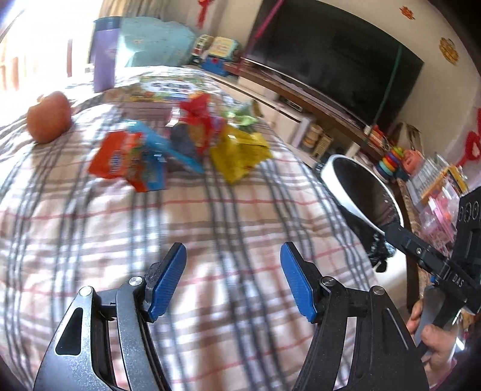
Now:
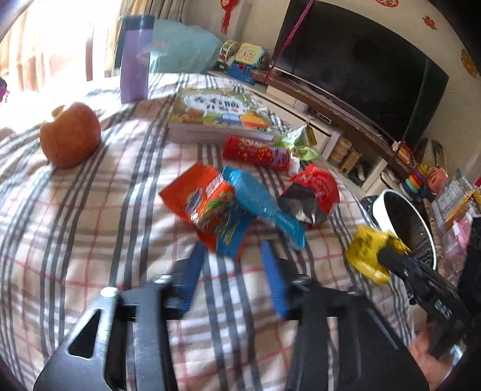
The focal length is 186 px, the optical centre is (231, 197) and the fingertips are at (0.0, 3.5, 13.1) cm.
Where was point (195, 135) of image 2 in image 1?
[146, 111]
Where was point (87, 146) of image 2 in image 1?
[61, 123]
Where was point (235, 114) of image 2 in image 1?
[185, 93]
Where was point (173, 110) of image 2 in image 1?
[132, 94]
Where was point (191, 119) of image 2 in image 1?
[143, 98]
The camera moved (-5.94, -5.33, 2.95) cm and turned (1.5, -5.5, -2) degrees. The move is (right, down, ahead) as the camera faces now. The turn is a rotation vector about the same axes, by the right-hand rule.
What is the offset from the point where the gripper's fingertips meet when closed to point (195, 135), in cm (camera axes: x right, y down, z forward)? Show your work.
Match in image 1: (146, 111)
Lens distortion: too large to triangulate
Estimated depth ≈ 24.6 cm
Right of the camera ≈ -5.0 cm
Down from the camera ≈ -8.7 cm
From the fingertips = (right, down, depth) - fingertips = (-5.0, -8.7, 24.6) - (0.0, 3.5, 13.1) = (-5.0, -12.2, 11.5) cm
Between the fingers? no
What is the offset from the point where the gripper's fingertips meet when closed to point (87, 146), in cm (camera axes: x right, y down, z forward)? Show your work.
Match in image 1: (61, 123)
Lens distortion: too large to triangulate
Estimated depth ≈ 17.8 cm
Right of the camera ≈ -18.3 cm
Down from the camera ≈ -6.6 cm
From the fingertips = (right, down, depth) - fingertips = (-18.3, -6.6, 17.8) - (0.0, 3.5, 13.1) = (-18.3, -10.1, 4.7) cm
Between the fingers? no
